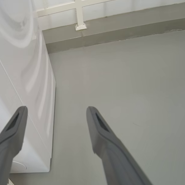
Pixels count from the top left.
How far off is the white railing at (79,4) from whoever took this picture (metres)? It's 0.849 metres away.
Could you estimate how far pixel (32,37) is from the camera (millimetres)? That's 401 millimetres.
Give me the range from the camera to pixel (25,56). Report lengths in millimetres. Roughly 323 millimetres.
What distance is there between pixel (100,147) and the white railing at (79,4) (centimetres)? Close to 94.0 centimetres.
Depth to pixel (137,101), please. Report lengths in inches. The depth is 24.2 inches.
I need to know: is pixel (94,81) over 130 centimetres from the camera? nope
